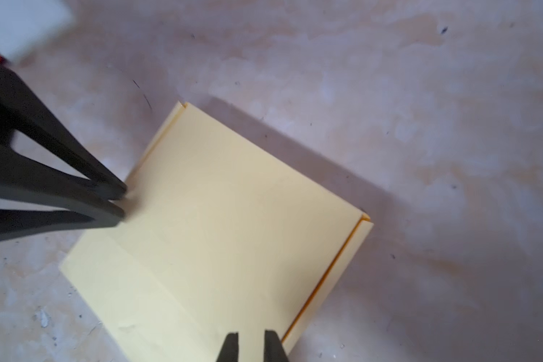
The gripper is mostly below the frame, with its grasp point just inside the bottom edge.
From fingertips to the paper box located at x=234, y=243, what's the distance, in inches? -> My estimate: 2.3in.
